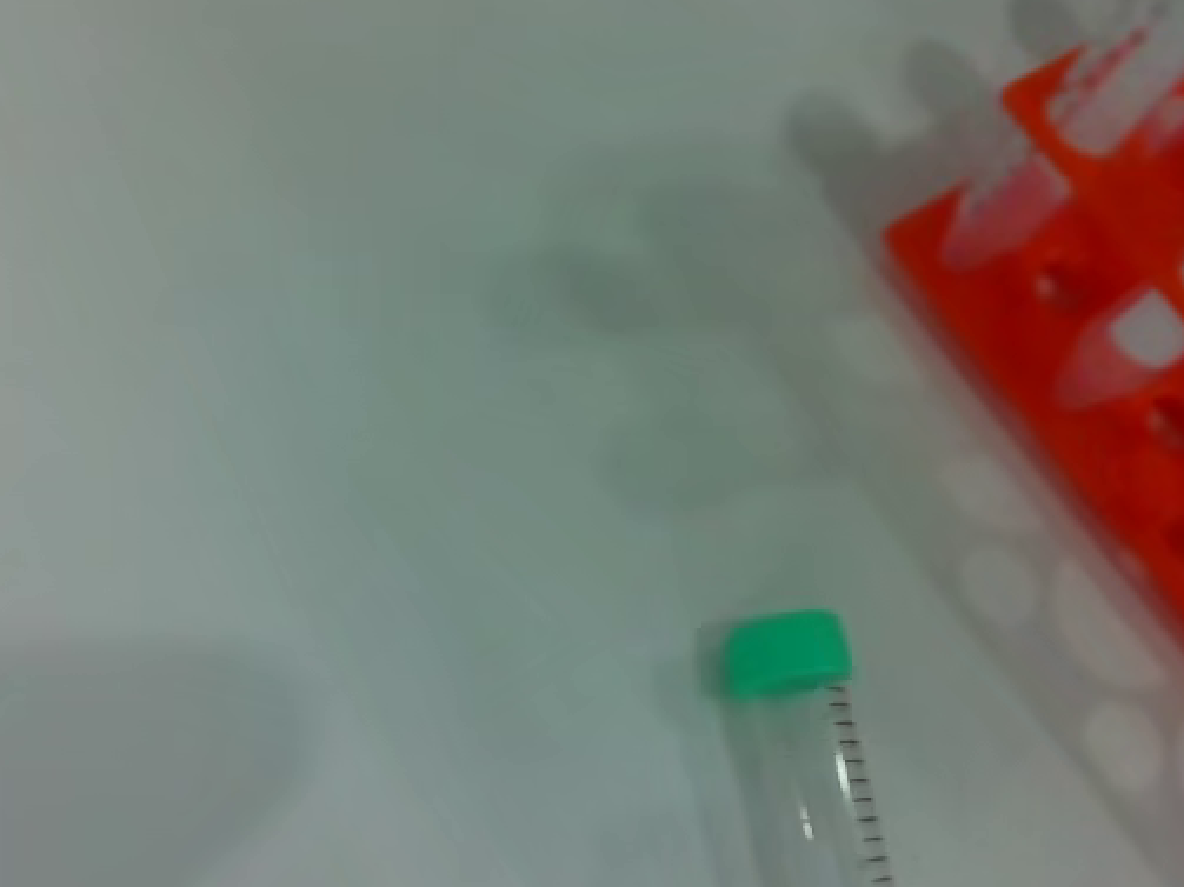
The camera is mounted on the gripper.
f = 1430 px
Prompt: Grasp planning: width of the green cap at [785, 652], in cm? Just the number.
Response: 1.3

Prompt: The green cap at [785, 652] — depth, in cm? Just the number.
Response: 23.2

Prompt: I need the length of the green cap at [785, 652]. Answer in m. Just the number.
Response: 0.020

